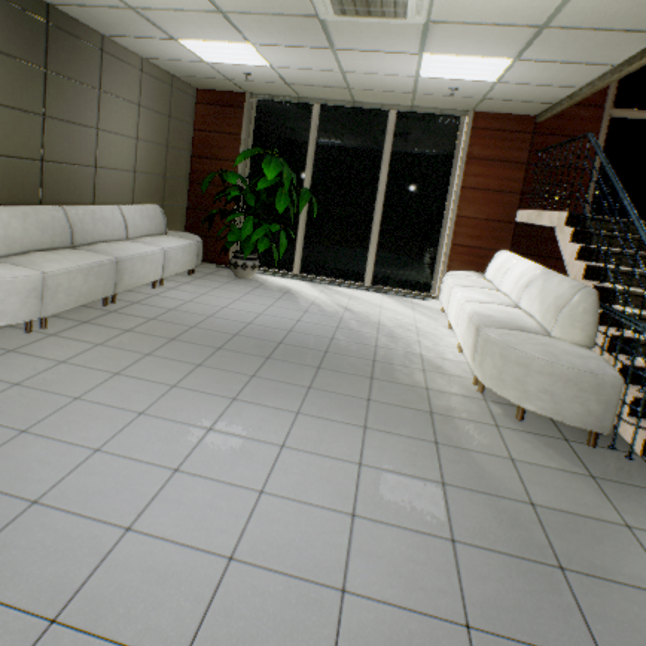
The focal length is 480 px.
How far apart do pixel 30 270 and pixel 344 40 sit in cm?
400

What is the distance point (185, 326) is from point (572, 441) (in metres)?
3.74

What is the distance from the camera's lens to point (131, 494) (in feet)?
8.19

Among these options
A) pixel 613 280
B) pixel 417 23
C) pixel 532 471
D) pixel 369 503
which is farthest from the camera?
pixel 613 280

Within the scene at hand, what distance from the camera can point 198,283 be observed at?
736 cm

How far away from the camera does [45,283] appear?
432 centimetres

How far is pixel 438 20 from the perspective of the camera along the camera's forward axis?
4.09m

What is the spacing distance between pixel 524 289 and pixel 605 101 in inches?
172

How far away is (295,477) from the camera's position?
2.88 metres

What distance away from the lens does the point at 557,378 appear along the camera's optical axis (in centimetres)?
383

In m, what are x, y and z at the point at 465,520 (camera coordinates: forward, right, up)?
(2.77, 0.75, -1.03)

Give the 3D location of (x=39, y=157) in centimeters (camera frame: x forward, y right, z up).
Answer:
(496, -321, 188)

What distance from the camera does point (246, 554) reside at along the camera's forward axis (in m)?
2.26

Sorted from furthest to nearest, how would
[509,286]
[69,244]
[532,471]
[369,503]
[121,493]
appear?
[509,286] → [69,244] → [532,471] → [369,503] → [121,493]

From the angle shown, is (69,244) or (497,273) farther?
(497,273)

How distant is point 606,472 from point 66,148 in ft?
20.3

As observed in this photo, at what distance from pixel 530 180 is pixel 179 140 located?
615 cm

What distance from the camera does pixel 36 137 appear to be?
485cm

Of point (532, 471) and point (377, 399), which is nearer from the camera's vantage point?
point (532, 471)

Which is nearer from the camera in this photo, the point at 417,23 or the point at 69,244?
the point at 417,23

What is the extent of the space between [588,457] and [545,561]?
1.41 m

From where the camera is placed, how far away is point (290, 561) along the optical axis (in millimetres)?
2268

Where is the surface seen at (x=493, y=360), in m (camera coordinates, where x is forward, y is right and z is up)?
(4.25, 1.43, -0.29)
